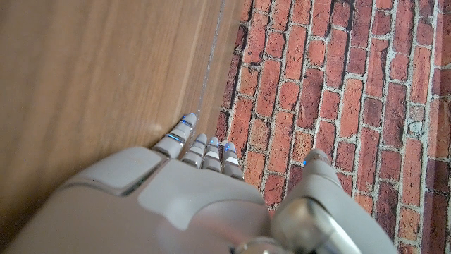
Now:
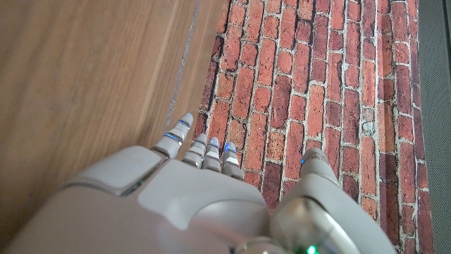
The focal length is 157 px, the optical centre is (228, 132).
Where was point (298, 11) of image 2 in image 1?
out of view
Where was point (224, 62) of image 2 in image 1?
[248, 55]
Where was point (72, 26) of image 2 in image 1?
[93, 74]
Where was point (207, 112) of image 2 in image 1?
[229, 110]
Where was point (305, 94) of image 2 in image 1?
[339, 89]
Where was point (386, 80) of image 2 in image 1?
[445, 70]
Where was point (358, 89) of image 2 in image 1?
[406, 82]
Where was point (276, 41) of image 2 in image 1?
[307, 27]
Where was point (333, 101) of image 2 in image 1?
[373, 98]
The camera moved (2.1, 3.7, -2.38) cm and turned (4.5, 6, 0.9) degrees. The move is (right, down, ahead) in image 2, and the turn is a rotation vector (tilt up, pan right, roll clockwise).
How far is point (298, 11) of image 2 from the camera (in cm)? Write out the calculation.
Match in image 1: out of view, so can't triangulate
Depth: about 64.0 cm
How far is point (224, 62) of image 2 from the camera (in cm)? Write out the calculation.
Match in image 1: (248, 55)
Lens distortion: small, but non-square pixels can throw off triangulation
Depth: about 57.5 cm
